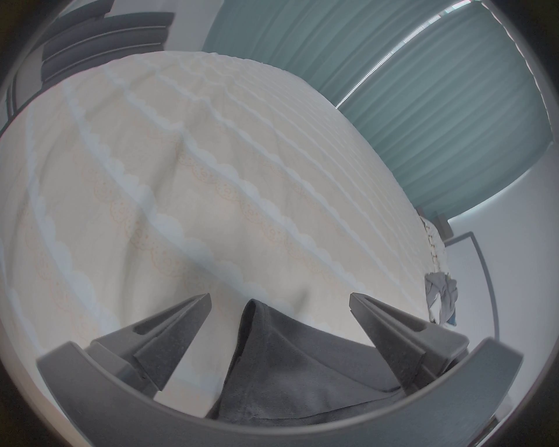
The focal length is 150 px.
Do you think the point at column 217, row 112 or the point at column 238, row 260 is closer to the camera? point at column 238, row 260
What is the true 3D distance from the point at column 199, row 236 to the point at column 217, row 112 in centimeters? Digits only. 18.4
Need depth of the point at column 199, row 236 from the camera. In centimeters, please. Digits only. 10.8
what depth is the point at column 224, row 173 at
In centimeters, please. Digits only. 14.2
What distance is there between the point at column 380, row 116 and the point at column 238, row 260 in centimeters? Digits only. 153.3
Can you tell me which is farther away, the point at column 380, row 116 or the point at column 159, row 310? point at column 380, row 116
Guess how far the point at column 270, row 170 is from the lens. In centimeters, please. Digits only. 18.1
